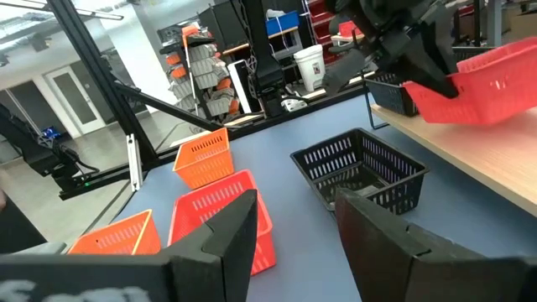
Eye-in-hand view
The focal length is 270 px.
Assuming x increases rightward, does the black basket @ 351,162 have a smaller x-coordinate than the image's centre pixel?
no
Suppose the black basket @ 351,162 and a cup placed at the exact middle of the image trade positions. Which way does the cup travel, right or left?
right
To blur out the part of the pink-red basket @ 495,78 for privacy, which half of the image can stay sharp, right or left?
left
